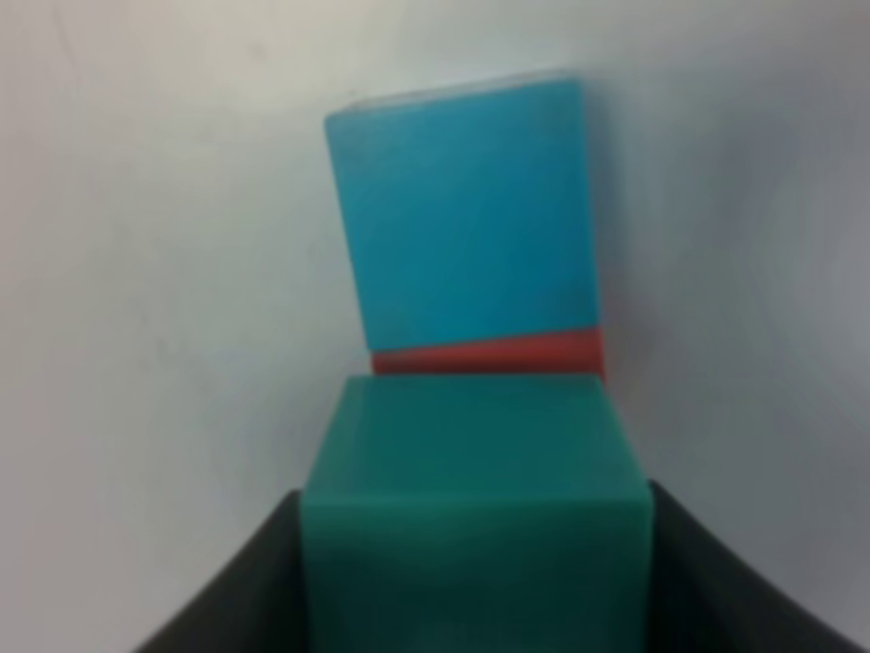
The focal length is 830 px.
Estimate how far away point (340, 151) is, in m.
0.138
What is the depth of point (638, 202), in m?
0.164
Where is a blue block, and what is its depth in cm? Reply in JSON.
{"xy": [462, 216], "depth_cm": 14.2}
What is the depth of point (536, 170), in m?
0.139
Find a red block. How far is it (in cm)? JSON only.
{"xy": [490, 358], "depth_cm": 15.0}
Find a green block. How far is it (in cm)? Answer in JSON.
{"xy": [476, 505], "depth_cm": 11.3}
